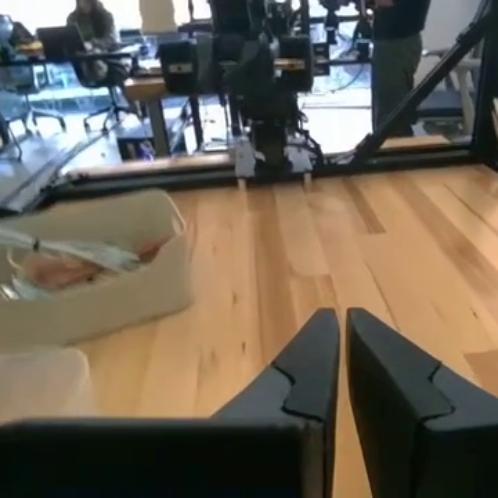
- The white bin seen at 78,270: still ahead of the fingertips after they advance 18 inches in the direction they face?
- no
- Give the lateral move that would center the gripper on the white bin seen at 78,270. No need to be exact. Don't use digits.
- left nine inches
